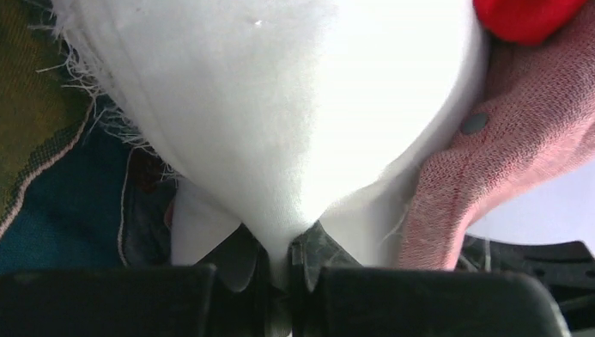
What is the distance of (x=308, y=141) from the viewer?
0.110 meters

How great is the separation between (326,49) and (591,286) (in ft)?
0.883

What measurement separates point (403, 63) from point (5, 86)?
0.153 metres

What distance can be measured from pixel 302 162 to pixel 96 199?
130mm

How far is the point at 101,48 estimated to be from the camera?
0.097 m

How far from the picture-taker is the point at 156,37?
3.90 inches

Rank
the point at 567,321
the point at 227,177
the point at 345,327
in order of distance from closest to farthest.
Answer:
the point at 345,327, the point at 227,177, the point at 567,321

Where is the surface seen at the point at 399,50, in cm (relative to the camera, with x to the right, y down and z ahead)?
(3.9, -4.6, 14.3)

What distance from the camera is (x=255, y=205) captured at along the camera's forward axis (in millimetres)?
100

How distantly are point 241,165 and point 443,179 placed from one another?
0.111 m

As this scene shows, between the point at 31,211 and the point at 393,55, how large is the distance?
0.163 m

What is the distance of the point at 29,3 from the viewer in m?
0.134

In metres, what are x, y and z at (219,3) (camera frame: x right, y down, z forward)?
(-0.022, -0.047, 0.103)

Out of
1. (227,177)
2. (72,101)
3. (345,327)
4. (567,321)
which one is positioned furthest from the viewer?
(567,321)

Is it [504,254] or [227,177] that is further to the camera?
[504,254]

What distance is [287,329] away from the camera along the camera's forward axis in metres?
0.055

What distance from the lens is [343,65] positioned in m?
0.123

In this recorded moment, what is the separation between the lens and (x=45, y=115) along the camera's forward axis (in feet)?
0.496

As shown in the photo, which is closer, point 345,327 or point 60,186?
point 345,327

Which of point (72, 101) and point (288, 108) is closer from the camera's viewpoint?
point (288, 108)

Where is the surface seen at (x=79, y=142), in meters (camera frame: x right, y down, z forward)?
(-0.102, -0.012, 0.169)

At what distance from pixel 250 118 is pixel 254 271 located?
1.82 inches

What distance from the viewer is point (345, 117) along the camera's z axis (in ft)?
0.409
